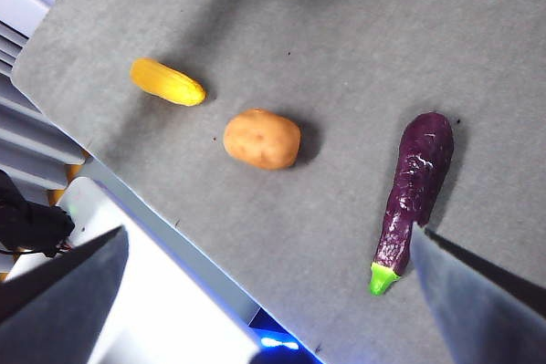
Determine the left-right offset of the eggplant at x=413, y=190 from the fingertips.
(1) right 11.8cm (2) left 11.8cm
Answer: (1) right 11.8cm
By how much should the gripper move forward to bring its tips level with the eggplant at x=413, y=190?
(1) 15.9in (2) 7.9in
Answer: (2) 7.9in
